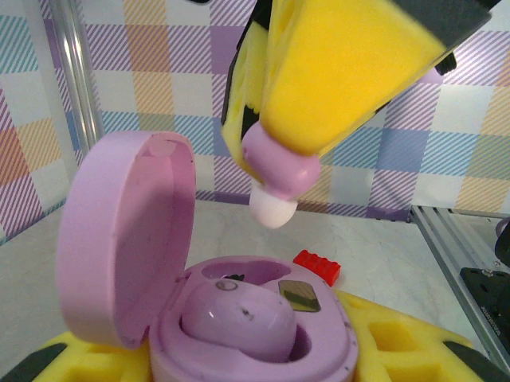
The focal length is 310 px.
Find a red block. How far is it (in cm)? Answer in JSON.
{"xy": [324, 268], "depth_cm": 44.9}
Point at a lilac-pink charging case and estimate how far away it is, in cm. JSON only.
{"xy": [112, 226], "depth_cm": 4.5}
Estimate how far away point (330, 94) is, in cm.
6.6
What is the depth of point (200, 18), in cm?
59.7
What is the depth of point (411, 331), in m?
0.06
